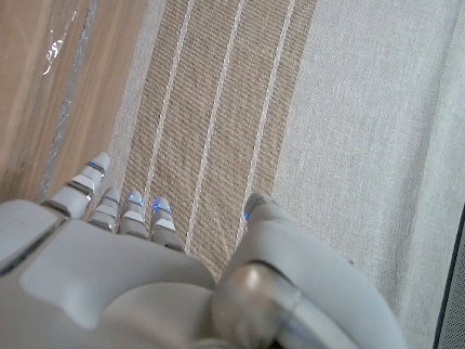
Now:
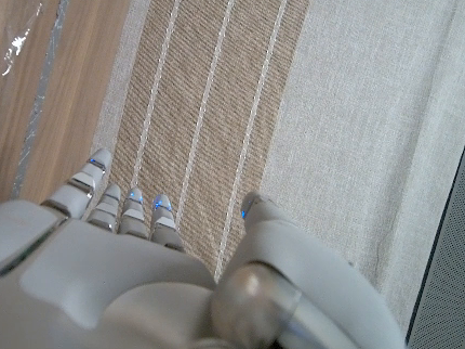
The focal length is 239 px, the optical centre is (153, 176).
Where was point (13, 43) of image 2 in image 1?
[53, 46]
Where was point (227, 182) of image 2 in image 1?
[239, 188]
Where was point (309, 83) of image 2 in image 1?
[317, 91]
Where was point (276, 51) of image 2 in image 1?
[283, 61]
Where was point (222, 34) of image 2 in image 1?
[230, 46]
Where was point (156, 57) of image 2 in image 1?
[168, 70]
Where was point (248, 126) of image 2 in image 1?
[258, 133]
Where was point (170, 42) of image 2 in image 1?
[181, 55]
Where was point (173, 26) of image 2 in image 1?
[183, 41]
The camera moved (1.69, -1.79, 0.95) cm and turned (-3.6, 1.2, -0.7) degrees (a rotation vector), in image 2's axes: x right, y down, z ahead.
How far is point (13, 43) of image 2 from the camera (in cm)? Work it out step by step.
Same point in image 1: (53, 46)
Lens distortion: small, but non-square pixels can throw off triangulation
Depth ≈ 17.7 cm
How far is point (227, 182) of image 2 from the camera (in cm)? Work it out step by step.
Same point in image 1: (239, 188)
Lens distortion: small
Without the rotation = (239, 188) rotated by (3.6, -1.2, 0.7) degrees = (233, 174)
Shift in y = 174 − 182 = -8 px, too small to triangulate
Depth ≈ 49.7 cm
